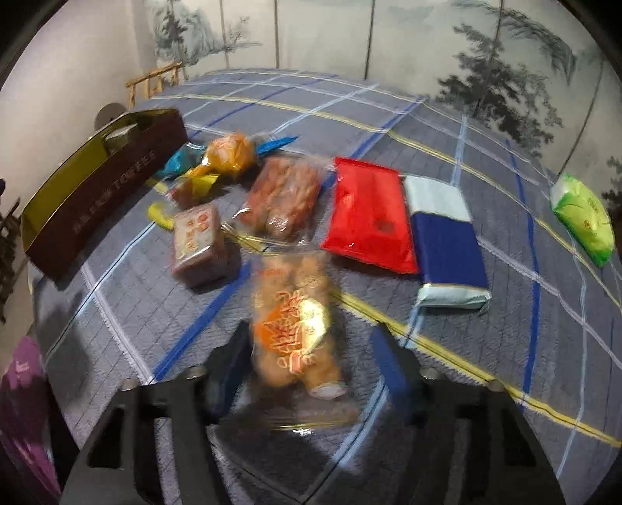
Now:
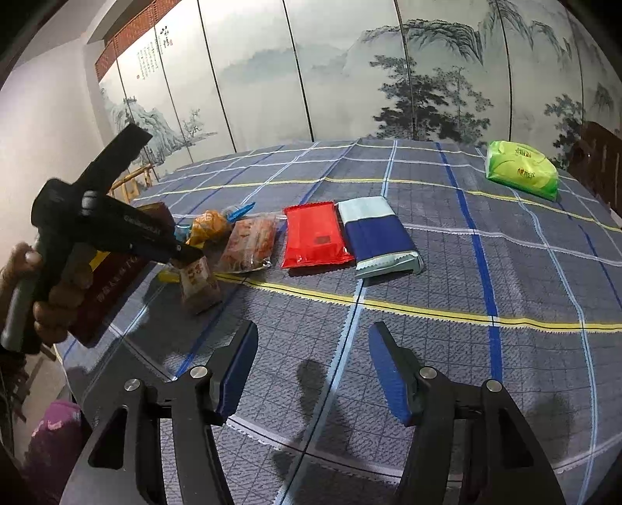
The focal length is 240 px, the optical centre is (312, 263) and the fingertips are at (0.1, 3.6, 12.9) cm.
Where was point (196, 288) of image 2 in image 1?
[193, 257]
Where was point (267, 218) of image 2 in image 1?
[311, 166]
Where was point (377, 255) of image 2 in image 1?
[450, 282]
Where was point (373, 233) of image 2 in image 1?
[445, 241]
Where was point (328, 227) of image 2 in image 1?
[391, 208]
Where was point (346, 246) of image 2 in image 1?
[412, 249]
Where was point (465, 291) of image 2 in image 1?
[513, 355]
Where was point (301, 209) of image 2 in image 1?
[358, 168]
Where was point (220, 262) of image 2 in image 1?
[236, 218]
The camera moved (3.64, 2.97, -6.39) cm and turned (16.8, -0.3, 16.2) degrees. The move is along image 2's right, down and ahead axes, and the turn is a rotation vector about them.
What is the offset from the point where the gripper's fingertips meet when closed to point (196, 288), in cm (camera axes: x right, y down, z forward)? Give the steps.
In image 1: (193, 257)
Lens distortion: small
Corrected for the turn = (193, 257) rotated by (-16.8, 0.3, -16.2) degrees = (201, 364)
Shift in y = 364 - 288 = 76 px
Pixels from centre = 364 - 263 = 101 px
Depth = (focal length * move down - pixels from centre * move ahead) / shift = (240 * 2.97 - 101 * (-6.39)) / 76 = (712.8 - (-645.39)) / 76 = 1358.19 / 76 = 17.9 cm
Right of the camera ~ -9.5 cm
Down from the camera ~ 2.1 cm
From the fingertips = (right, down, depth) - fingertips = (-9.5, 2.1, 17.9) - (0.1, 3.6, 12.9) = (-9.6, -1.5, 5.0) cm
Would the fingertips close on that exact spot? no
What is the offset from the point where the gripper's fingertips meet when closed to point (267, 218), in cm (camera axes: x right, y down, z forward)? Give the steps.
In image 1: (311, 166)
Lens distortion: small
Corrected for the turn = (311, 166) rotated by (-16.8, 0.3, -16.2) degrees = (297, 244)
Shift in x = 297 - 267 = 30 px
Pixels from centre = 297 - 312 = -15 px
Depth = (focal length * move right - pixels from centre * move ahead) / shift = (240 * 3.64 - (-15) * (-6.39)) / 30 = (873.6 - 95.85) / 30 = 777.75 / 30 = 25.9 cm
Right of the camera ~ -5.0 cm
Down from the camera ~ -4.9 cm
From the fingertips = (right, down, depth) - fingertips = (-5.0, -4.9, 25.9) - (0.1, 3.6, 12.9) = (-5.1, -8.5, 13.0) cm
Would the fingertips close on that exact spot? no
